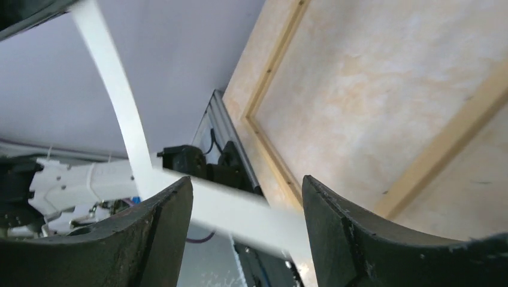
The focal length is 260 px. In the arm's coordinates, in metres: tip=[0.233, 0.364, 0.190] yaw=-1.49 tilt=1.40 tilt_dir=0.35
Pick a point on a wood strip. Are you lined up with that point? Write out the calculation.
Wood strip: pixel (482, 107)
Spot straight below the gripper: (403, 205)
Error right in the image ≈ 0.078 m
Error up in the image ≈ 0.061 m
Image right, in the arm's axes = (cos(yaw), sin(yaw)) = (cos(-1.49), sin(-1.49)) = (0.081, -0.997)
Image up, in the arm's axes = (-sin(yaw), cos(yaw)) = (0.997, 0.081)
Move = error right × image right + error up × image up = 0.078 × (0.081, -0.997) + 0.061 × (0.997, 0.081) = (0.067, -0.073) m
Goal = tip + move = (0.233, 0.364) + (0.067, -0.073) = (0.300, 0.291) m
Distance to move = √(0.067² + (-0.073)²) = 0.099 m
Lined up (within 0.02 m)? 0.099 ≥ 0.02, so no
